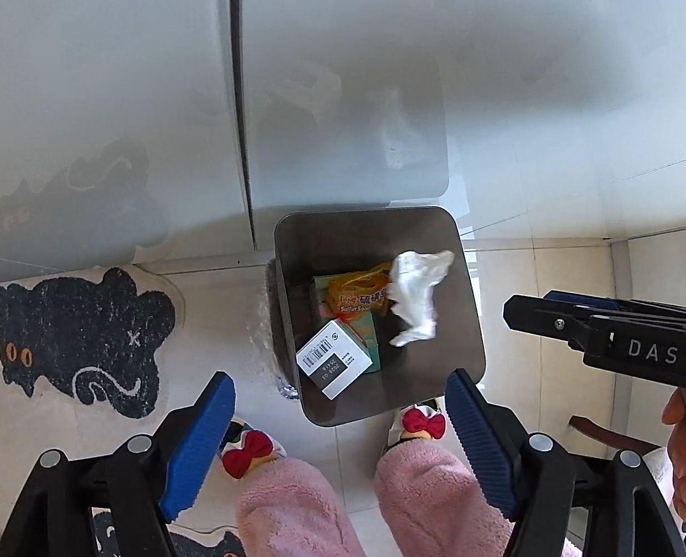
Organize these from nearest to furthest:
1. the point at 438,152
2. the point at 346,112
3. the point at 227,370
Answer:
the point at 346,112 < the point at 438,152 < the point at 227,370

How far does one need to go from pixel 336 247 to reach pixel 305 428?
43.0cm

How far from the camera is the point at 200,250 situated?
0.54 metres

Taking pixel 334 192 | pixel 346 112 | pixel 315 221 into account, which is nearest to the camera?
pixel 346 112

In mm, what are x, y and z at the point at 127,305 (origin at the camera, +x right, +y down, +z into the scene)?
(-433, 51, 582)

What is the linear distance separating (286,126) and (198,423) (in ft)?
0.49

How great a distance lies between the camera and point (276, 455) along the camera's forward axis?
1.873 feet

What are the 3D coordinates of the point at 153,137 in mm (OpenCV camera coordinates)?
(-101, -76, 150)

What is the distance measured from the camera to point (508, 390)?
2.574 ft

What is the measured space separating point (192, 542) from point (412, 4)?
932 mm

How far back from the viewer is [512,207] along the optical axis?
16.03 inches

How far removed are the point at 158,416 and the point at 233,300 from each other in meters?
0.30

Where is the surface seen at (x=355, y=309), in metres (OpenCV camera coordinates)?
(0.017, 0.043, 0.467)

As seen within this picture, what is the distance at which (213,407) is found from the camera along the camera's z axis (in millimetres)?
91

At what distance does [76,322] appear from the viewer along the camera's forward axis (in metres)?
0.55

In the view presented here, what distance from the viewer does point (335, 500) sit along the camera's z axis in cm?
44.1

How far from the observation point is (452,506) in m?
0.39

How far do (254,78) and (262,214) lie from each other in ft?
0.78

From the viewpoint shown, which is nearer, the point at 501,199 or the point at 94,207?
the point at 94,207

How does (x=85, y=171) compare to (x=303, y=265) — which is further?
(x=303, y=265)

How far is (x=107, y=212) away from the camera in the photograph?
0.838 ft

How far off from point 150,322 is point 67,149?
54.0 centimetres
